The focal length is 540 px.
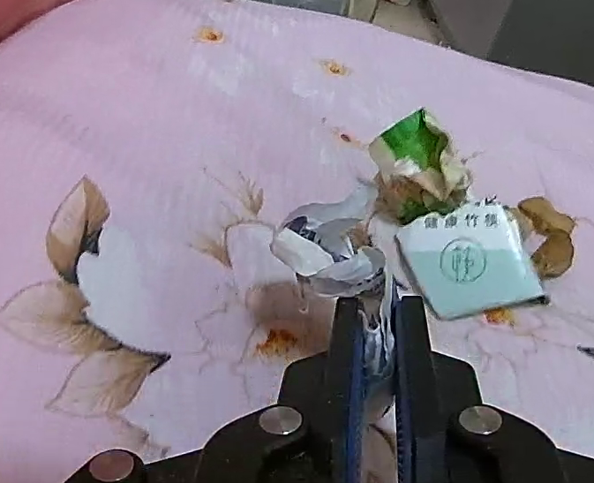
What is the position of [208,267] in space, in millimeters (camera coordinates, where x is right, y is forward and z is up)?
(-25, 153, -8)

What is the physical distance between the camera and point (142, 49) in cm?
21.6

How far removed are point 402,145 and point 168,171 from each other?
7.9cm

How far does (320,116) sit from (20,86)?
12.7 cm

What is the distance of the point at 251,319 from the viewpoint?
0.491ft

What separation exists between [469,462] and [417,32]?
1.506 m

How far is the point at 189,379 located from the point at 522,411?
0.305 ft

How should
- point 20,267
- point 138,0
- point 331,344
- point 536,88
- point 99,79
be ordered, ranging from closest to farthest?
point 331,344 → point 20,267 → point 99,79 → point 138,0 → point 536,88

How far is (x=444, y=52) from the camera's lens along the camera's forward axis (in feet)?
0.968

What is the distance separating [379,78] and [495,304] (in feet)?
0.476

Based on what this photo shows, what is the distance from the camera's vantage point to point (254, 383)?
14.0cm

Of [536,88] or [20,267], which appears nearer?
[20,267]

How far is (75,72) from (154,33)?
1.68 inches

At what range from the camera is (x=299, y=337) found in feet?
0.490

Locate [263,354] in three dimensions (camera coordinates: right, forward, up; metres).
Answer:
(-0.009, 0.145, -0.031)

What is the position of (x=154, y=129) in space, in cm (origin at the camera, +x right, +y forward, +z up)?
(-5.3, 18.9, 3.9)

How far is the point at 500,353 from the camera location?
0.155 meters

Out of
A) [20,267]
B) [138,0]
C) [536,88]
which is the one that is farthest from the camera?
[536,88]

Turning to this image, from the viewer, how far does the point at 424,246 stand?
167mm

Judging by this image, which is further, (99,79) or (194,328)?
(99,79)

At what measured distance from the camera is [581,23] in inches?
40.07

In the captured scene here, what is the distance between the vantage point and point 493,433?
0.074 metres

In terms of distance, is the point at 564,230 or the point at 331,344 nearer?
the point at 331,344
